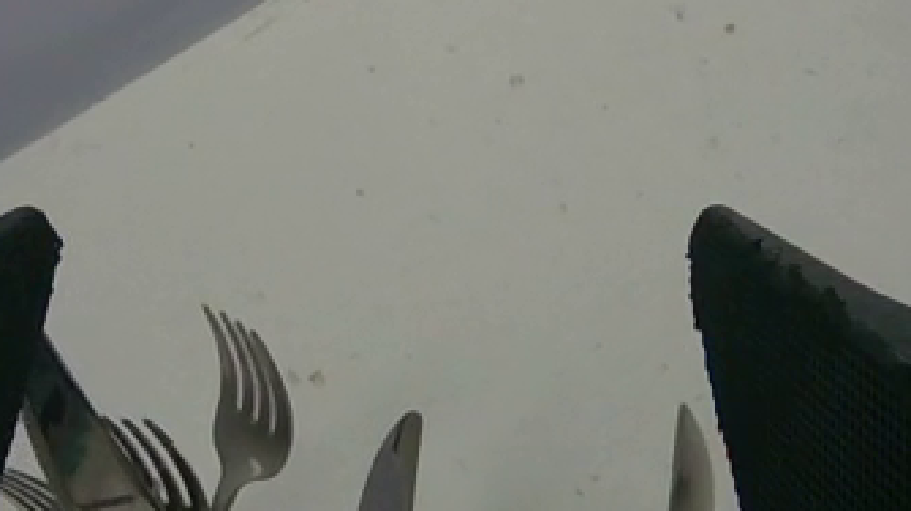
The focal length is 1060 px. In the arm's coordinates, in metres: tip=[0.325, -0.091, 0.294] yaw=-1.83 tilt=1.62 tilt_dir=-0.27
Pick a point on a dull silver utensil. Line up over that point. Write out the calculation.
Dull silver utensil: at (251, 422)
Spot straight below the gripper: below the image
Gap right in the image ~ -0.078 m
Gap up in the image ~ 0.059 m
Image right, in the arm's axes = (cos(yaw), sin(yaw)) = (cos(-1.83), sin(-1.83)) = (-0.256, -0.967)
Image up, in the arm's axes = (-sin(yaw), cos(yaw)) = (0.967, -0.256)
Move = gap right * image right + gap up * image up = -0.078 * (-0.256, -0.967) + 0.059 * (0.967, -0.256) = (0.077, 0.060) m
Target = tip + move = (0.325, -0.091) + (0.077, 0.060) = (0.402, -0.031) m
Distance to move = sqrt(0.077**2 + 0.060**2) = 0.098 m
Already lined up (within 0.02 m)? 0.098 >= 0.02, so no
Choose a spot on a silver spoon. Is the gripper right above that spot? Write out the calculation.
Silver spoon: at (692, 471)
Spot straight below the gripper: below the image
Gap right in the image ~ 0.038 m
Gap up in the image ~ 0.039 m
Image right, in the arm's axes = (cos(yaw), sin(yaw)) = (cos(-1.83), sin(-1.83)) = (-0.256, -0.967)
Image up, in the arm's axes = (-sin(yaw), cos(yaw)) = (0.967, -0.256)
Move = gap right * image right + gap up * image up = 0.038 * (-0.256, -0.967) + 0.039 * (0.967, -0.256) = (0.028, -0.047) m
Target = tip + move = (0.325, -0.091) + (0.028, -0.047) = (0.353, -0.138) m
Distance to move = sqrt(0.028**2 + (-0.047)**2) = 0.055 m
Lined up (within 0.02 m)? 0.055 >= 0.02, so no
